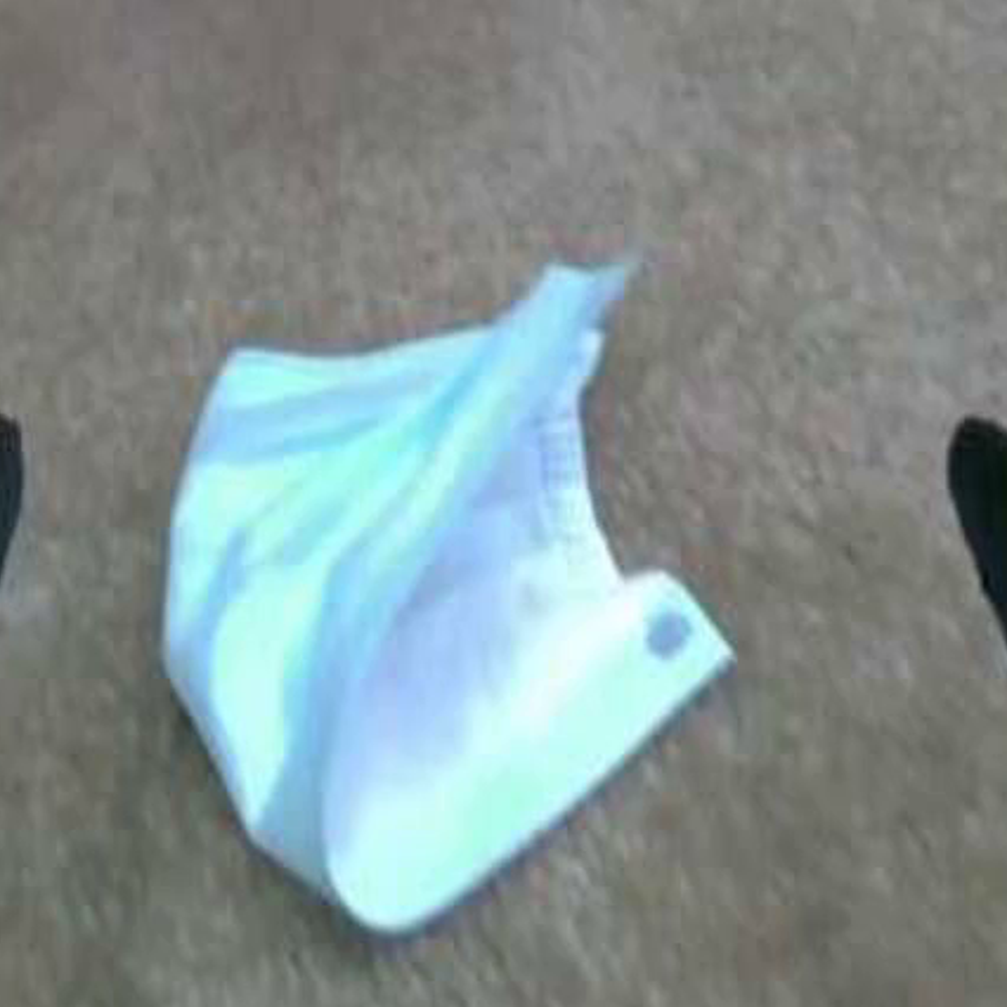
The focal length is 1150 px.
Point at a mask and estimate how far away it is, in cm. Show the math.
Pixel: (424, 589)
Opposite edges: (168, 678), (616, 562)
Size in pixels = √((616 - 168)² + (678 - 562)²) = 463 px
Actual size ≈ 8.5 cm
Distance from the camera = focal length × actual size / size in pixels = 1150 × 8.5 / 463 = 21.1 cm
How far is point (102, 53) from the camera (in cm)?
44.8
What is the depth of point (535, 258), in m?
0.30
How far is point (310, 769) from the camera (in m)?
0.18
